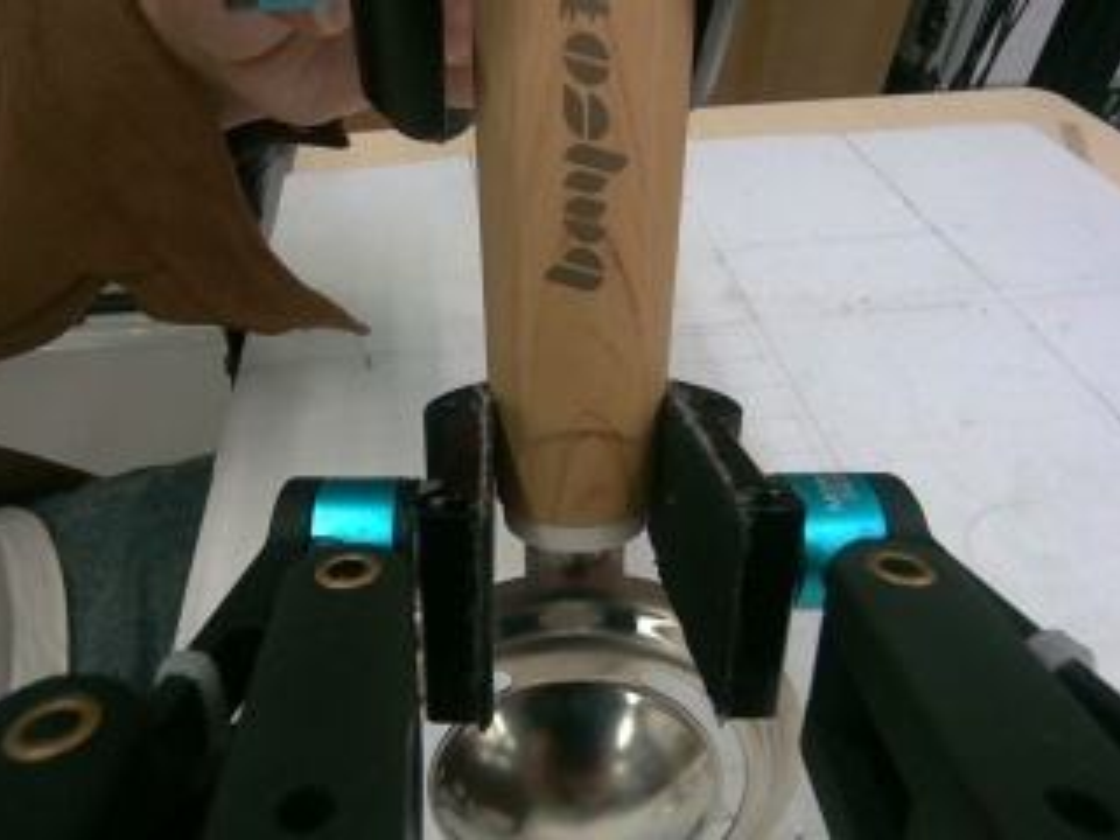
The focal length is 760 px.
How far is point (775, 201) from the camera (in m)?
0.46
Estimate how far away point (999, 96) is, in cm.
61.0
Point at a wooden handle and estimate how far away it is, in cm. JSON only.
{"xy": [582, 61], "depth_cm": 8.4}
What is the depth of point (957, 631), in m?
0.06
